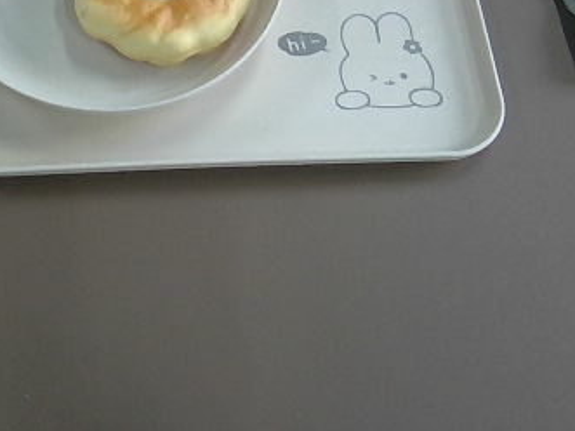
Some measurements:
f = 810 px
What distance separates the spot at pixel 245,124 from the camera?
Approx. 44.1 cm.

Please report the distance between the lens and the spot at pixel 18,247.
Approx. 40.0 cm.

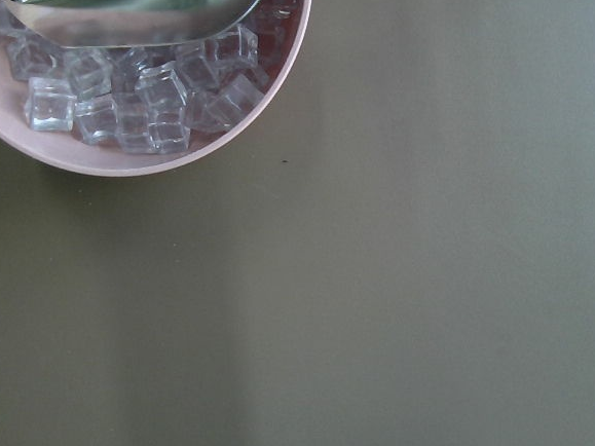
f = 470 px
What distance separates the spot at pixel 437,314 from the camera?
Approx. 34.4 cm.

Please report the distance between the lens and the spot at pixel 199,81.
Approx. 27.3 cm.

